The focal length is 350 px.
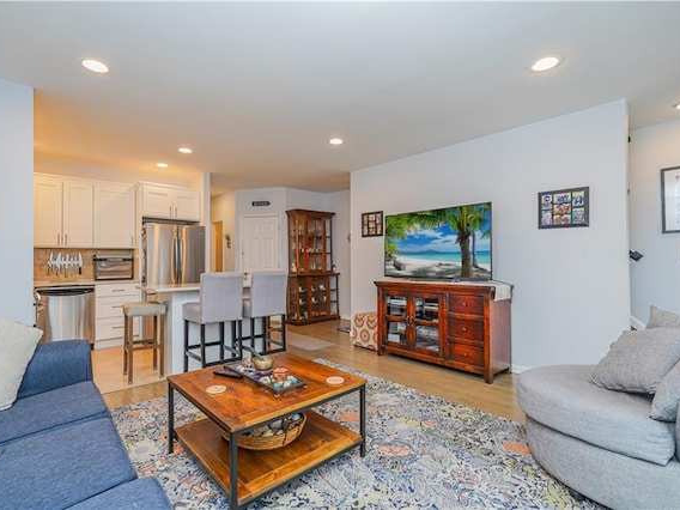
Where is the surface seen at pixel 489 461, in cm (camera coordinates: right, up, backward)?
(85, -119, -203)

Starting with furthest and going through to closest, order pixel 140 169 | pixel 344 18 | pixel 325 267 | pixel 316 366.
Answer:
pixel 325 267, pixel 140 169, pixel 316 366, pixel 344 18

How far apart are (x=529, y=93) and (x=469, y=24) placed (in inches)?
47.4

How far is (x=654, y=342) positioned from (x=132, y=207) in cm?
579

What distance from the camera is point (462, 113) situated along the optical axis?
127 inches

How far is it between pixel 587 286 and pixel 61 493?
12.5 feet

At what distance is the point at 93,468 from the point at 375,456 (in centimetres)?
144

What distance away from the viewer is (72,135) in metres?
3.65

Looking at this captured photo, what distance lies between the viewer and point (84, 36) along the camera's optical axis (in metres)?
2.00

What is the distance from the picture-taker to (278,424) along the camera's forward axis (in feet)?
6.52

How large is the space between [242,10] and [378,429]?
265cm

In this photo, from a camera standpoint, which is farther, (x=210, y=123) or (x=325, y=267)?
(x=325, y=267)

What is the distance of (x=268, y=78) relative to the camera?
251 centimetres

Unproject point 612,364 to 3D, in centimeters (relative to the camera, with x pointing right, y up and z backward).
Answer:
(144, -58, -189)

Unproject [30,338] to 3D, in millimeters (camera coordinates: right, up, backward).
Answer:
(-1732, -465, -1903)

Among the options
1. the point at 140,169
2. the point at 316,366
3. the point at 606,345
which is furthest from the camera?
the point at 140,169

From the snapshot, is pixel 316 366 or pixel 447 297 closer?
pixel 316 366

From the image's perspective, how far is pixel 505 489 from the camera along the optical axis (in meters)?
1.79

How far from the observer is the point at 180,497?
170 centimetres

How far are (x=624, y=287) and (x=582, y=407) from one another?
1.90 m

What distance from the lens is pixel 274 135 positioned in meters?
3.72

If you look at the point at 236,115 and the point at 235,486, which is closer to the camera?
the point at 235,486

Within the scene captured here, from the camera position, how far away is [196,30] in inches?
77.4
